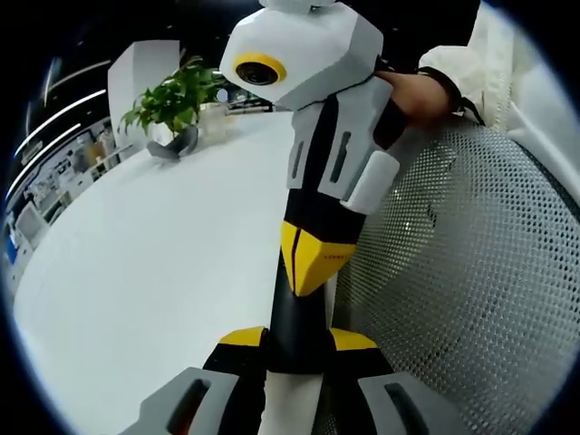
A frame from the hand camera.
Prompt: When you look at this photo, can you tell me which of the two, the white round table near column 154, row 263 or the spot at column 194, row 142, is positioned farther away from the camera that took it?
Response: the spot at column 194, row 142

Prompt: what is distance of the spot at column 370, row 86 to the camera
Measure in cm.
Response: 6.3 cm

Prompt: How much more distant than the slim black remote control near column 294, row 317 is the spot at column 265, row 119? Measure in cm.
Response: 78.6 cm

